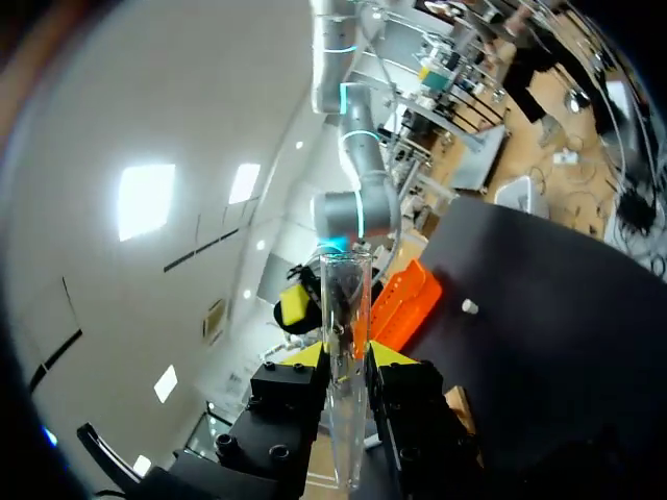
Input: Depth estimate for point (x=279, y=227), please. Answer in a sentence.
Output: From the viewpoint of this photo, point (x=279, y=227) is 5.48 m away.
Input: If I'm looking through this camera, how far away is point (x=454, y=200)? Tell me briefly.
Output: Along the camera's viewing axis, point (x=454, y=200) is 0.63 m out.
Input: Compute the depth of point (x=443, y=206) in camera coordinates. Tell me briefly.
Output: The depth at point (x=443, y=206) is 2.57 m.
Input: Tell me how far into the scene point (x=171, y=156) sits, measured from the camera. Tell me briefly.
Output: The range from the camera to point (x=171, y=156) is 1.32 m.
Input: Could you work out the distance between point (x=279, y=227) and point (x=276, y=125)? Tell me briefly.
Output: From point (x=279, y=227) to point (x=276, y=125) it is 2.95 m.
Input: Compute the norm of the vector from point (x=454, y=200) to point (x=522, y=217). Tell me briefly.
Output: The straight-line distance between point (x=454, y=200) and point (x=522, y=217) is 0.34 m.
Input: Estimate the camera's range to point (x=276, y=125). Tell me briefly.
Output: By my estimate, point (x=276, y=125) is 2.89 m from the camera.
